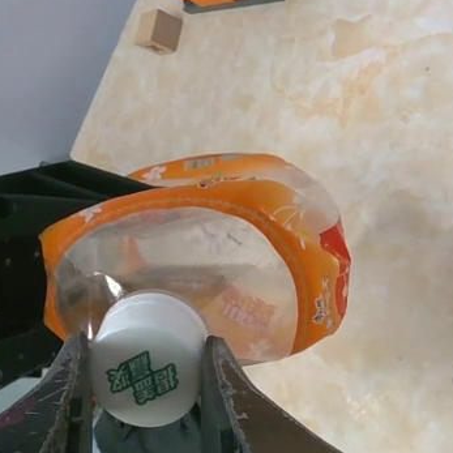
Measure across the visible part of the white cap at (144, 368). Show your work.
True size ~ 3.3 cm
Edge pixels: (137, 424), (155, 291)
Apparent size = sqrt((155 - 137)**2 + (424 - 291)**2) = 134 px
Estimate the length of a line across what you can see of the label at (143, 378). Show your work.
True size ~ 1.6 cm
Edge pixels: (113, 393), (172, 364)
Apparent size = sqrt((172 - 113)**2 + (393 - 364)**2) = 66 px
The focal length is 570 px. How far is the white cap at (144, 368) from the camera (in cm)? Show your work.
Depth = focal length * true size / apparent size = 570 * 3.3 / 134 = 14.0 cm
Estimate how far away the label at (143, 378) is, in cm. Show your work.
Depth = focal length * true size / apparent size = 570 * 1.6 / 66 = 13.8 cm
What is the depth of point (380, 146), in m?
0.34
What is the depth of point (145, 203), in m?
0.18
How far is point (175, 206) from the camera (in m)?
0.18
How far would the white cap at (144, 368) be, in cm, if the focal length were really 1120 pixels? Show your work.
Depth = focal length * true size / apparent size = 1120 * 3.3 / 134 = 27.6 cm
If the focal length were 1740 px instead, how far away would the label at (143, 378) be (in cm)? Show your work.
Depth = focal length * true size / apparent size = 1740 * 1.6 / 66 = 42.2 cm
